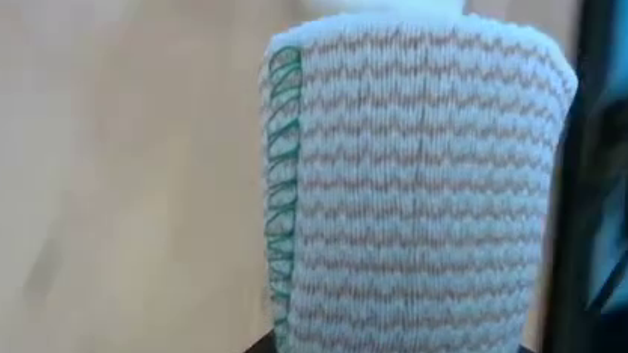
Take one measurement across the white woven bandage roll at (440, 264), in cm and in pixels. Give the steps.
Real span ≈ 4.0 cm
Opposite edges: (267, 264), (541, 264)
Span in the image = 541 - 267 = 274 px
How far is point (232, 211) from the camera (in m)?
0.210
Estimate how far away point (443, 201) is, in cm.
6.2
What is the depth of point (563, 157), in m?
0.270
